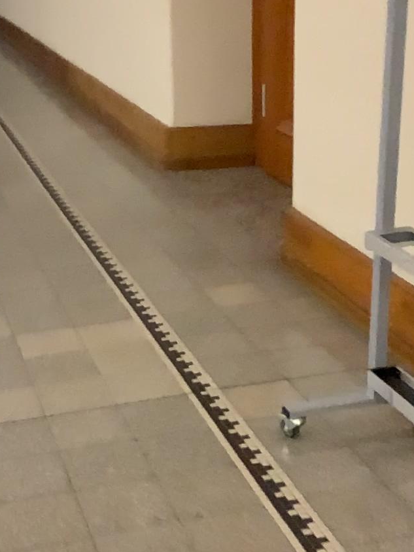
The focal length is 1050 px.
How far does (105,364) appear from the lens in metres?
3.08

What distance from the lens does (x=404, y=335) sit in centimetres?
289

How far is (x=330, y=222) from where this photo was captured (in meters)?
3.68

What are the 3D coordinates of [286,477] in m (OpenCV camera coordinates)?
(0.19, 0.47, 2.47)

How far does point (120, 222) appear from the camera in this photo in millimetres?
4388

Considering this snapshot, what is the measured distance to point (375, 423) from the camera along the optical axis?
8.92 ft

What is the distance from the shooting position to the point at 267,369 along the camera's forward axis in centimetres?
303

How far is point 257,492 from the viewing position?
7.90ft

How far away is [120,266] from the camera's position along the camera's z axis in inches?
153

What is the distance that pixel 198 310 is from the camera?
11.4ft
